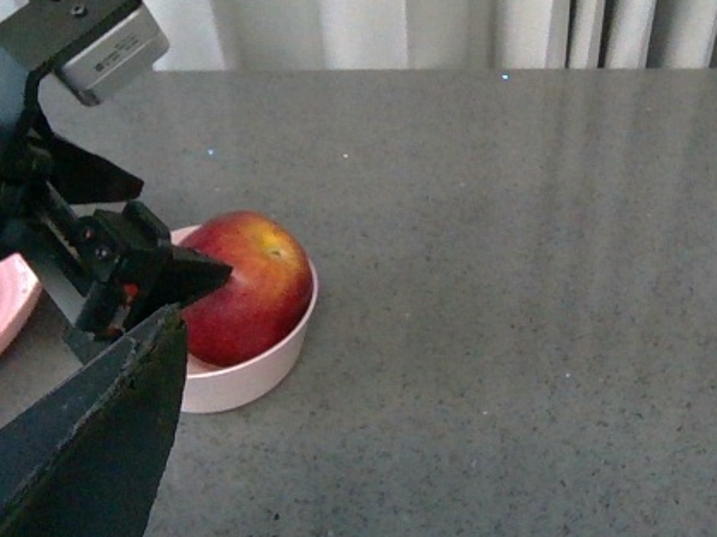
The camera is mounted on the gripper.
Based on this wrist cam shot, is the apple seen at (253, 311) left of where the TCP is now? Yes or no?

yes

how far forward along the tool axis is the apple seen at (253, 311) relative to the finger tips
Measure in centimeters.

19.7 cm

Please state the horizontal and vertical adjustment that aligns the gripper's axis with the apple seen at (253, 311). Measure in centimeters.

9.2 cm left / 17.2 cm down

